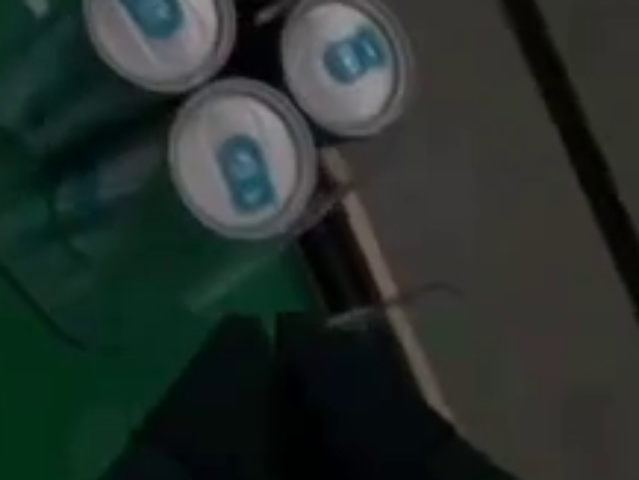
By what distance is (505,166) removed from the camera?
166.4 cm

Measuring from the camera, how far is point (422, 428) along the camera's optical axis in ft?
0.255

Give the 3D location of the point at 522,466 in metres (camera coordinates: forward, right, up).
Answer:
(1.628, 0.316, -0.362)

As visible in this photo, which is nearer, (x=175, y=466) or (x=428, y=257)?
(x=175, y=466)

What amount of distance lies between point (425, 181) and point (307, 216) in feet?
4.158

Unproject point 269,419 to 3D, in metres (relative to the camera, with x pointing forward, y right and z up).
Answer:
(0.079, -0.004, -0.015)

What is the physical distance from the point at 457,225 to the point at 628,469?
1.715ft

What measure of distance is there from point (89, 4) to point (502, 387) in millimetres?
1413

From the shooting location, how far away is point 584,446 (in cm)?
169.7

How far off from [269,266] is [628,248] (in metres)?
1.436

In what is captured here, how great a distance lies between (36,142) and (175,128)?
122 millimetres

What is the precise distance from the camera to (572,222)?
1.726 m

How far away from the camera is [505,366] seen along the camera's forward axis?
64.08 inches

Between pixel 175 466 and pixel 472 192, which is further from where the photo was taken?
pixel 472 192

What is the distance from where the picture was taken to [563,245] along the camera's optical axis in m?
1.711

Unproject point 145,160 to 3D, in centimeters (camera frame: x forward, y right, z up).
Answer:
(31.2, -5.8, 2.7)

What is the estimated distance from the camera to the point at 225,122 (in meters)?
0.304

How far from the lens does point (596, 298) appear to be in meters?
1.736

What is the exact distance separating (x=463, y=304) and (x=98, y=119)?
130.8 cm

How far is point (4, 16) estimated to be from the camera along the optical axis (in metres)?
0.404
